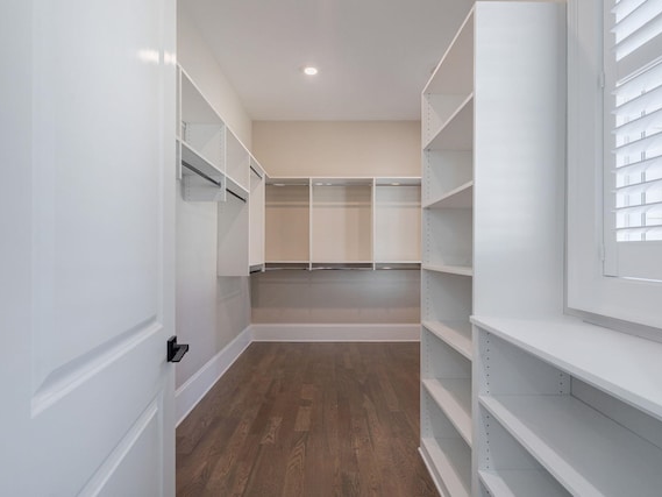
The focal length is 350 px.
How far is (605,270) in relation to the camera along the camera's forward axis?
114 centimetres

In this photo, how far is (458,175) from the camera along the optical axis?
6.51ft

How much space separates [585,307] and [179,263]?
2146 mm

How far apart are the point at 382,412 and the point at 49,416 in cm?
230

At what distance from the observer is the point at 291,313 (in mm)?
4368

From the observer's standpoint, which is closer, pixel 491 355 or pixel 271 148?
pixel 491 355

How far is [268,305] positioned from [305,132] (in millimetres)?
2189

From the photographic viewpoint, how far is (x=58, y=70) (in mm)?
515

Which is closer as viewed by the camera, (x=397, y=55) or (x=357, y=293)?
(x=397, y=55)

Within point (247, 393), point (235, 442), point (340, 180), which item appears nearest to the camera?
point (235, 442)

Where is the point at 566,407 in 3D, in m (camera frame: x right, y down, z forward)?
(0.78, 0.53, 1.17)

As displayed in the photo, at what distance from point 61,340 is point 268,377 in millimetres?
2796

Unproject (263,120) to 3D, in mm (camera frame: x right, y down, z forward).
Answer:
(-832, -1573, 4330)

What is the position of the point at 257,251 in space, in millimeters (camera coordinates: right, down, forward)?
(-733, 36, 3511)

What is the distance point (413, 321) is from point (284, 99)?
2.99 meters

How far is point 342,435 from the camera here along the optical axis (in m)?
2.14

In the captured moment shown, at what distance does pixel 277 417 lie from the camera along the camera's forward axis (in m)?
2.37

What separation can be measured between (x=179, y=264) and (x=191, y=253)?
0.70 ft

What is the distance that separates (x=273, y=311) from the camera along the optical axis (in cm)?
436

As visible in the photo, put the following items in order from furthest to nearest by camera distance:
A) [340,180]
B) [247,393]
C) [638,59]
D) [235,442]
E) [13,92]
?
[340,180]
[247,393]
[235,442]
[638,59]
[13,92]

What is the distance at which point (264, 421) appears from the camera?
231 cm

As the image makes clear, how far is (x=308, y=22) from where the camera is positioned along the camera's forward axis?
2.54 m

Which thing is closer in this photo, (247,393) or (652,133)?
(652,133)
